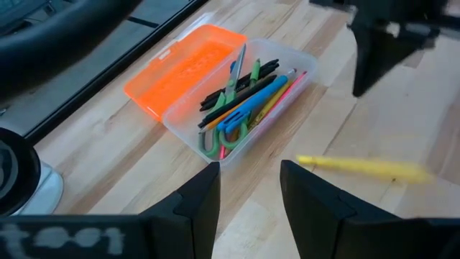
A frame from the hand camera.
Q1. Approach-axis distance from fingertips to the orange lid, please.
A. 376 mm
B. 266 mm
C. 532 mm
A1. A

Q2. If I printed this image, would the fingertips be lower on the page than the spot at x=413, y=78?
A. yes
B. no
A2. A

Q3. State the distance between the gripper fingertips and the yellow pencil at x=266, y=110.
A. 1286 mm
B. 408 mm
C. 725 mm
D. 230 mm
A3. D

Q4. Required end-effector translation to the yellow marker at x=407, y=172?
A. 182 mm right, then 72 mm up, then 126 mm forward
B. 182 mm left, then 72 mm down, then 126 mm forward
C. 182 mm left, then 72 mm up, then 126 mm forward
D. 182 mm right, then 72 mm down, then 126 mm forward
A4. D

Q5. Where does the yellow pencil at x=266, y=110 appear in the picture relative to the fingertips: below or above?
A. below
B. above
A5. B

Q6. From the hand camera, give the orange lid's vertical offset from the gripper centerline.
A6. 19 mm up.

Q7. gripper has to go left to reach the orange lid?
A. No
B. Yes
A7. B

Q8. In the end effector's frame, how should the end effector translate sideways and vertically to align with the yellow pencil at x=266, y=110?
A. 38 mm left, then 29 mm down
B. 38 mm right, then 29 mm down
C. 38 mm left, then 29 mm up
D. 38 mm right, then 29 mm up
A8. B

